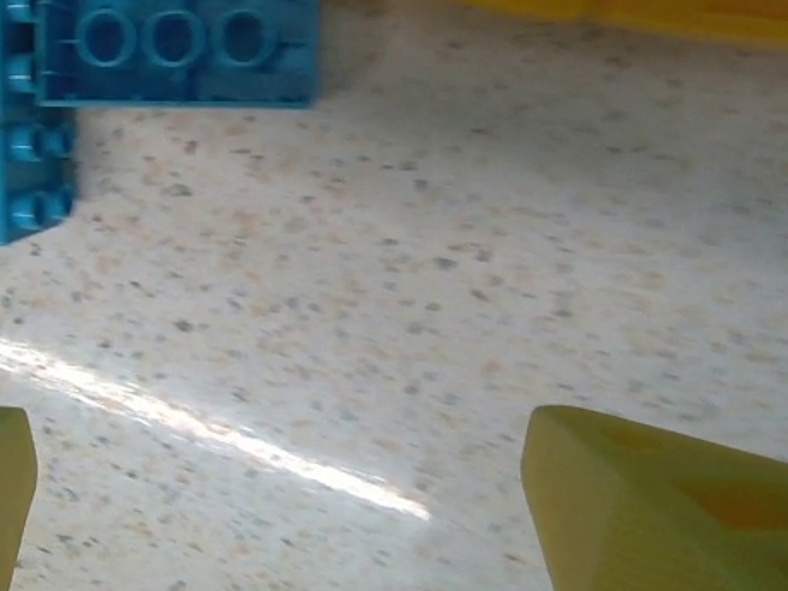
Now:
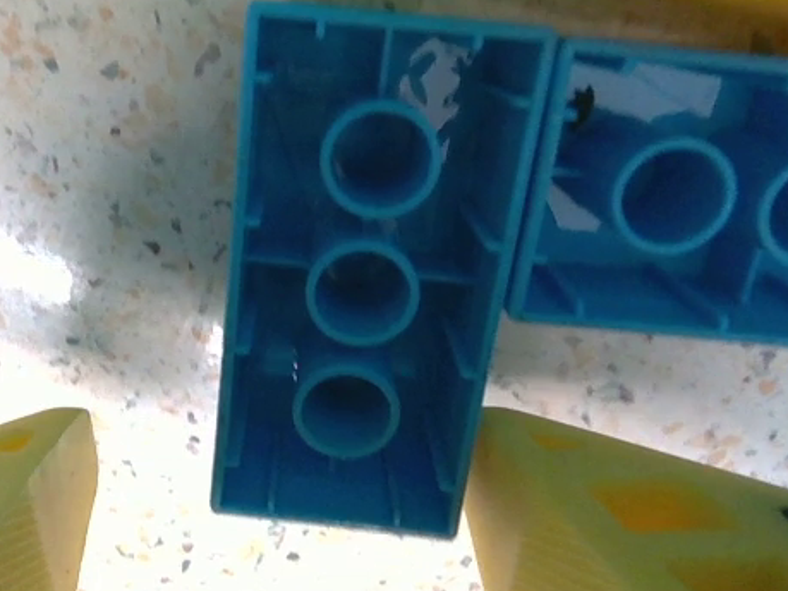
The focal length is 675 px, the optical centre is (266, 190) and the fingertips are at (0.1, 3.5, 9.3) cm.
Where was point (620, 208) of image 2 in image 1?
[79, 46]
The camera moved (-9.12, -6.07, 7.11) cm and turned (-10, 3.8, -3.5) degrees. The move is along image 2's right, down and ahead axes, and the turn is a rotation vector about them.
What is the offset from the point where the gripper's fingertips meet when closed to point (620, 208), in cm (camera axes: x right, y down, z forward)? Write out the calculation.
Same point in image 1: (79, 46)
Lens distortion: small
Without the rotation = (79, 46) rotated by (10, -3.8, 3.5) degrees = (31, -102)
Disparity in x = 31 − 620 = -589 px
Pixels from centre = 31 − 266 = -235 px
Depth = (focal length × move right − pixels from centre × move ahead) ÷ disparity = (675 × (-9.12) − (-235) × 7.11) ÷ (-589) = (-6156 − (-1670.85)) ÷ (-589) = -4485.15 ÷ (-589) = 7.6 cm
Right of the camera = (x − centre x) × depth ÷ focal length = (620 − 266) × 7.6 ÷ 675 = 4.0 cm
Down from the camera = (y − centre y) × depth ÷ focal length = (208 − 190) × 7.6 ÷ 675 = 0.2 cm
Offset = (right, down, depth) − fingertips = (4.0, 0.2, 7.6) − (0.1, 3.5, 9.3) = (3.9, -3.3, -1.7) cm
If I closed now, would that point be between the fingertips? no
